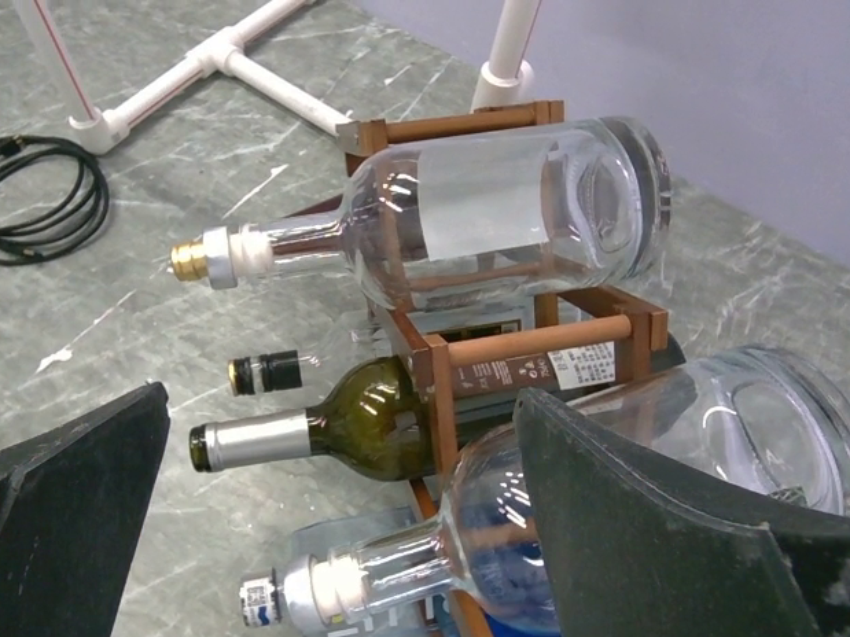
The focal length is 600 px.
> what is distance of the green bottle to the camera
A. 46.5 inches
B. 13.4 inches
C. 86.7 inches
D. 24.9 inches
B.
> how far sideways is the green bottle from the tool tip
0.4 inches right
